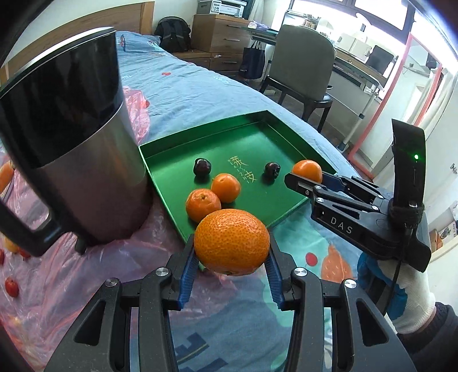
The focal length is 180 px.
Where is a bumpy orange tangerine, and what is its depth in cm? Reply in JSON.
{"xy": [232, 240], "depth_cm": 8.5}
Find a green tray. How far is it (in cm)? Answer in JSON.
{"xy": [177, 148], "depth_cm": 30.6}
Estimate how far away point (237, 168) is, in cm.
30.0
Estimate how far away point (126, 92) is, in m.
0.418
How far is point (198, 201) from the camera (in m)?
0.212
